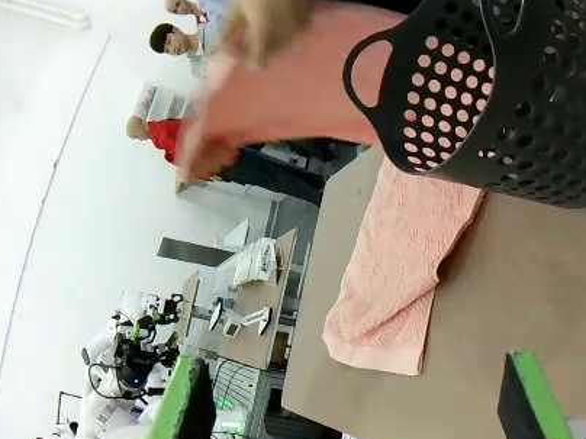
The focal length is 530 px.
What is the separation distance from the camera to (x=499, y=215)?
62.9 centimetres

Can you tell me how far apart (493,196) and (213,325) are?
2.481 meters

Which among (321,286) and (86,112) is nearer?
(321,286)

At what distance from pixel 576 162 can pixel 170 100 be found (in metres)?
5.029

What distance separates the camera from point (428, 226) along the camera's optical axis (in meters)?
0.790

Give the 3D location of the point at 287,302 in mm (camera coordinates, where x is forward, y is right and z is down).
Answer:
(2139, -23, 338)

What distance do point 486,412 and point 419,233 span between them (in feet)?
1.100

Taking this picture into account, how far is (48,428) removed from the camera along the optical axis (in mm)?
4252

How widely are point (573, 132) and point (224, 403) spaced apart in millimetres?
2446

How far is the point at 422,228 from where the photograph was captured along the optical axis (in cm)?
81.0

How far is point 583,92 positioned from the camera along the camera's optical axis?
0.353 m

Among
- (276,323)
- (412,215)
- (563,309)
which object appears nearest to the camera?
(563,309)

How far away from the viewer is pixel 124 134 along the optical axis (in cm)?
497.6

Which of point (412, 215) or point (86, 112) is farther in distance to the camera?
point (86, 112)

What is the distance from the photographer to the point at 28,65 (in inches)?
185.39

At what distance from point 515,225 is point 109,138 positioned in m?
4.867

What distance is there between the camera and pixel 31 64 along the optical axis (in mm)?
4724

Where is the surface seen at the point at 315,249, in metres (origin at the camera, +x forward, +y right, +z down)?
(1.299, 0.055, 0.075)

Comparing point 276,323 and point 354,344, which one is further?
point 276,323

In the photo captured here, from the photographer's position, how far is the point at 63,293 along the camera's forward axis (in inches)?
178.64

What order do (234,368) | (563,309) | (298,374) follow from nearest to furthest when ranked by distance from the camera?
(563,309) < (298,374) < (234,368)

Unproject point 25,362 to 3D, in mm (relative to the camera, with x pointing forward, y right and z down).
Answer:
(4291, -2477, 1304)

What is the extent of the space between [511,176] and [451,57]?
17.7 centimetres
